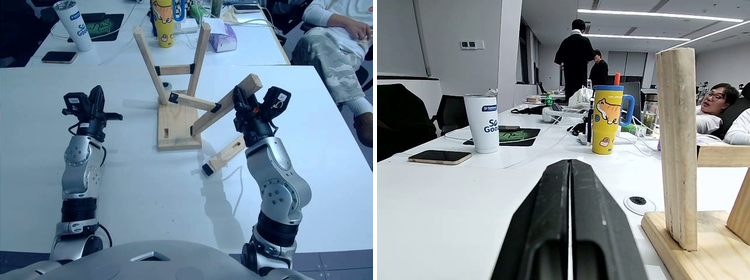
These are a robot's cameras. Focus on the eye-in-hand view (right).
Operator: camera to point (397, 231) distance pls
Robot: 244 millimetres
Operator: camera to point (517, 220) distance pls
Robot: 62 millimetres
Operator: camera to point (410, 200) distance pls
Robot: 312 millimetres
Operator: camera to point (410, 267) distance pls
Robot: 197 millimetres
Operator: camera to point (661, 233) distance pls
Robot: 227 millimetres
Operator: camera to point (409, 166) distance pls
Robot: 441 millimetres
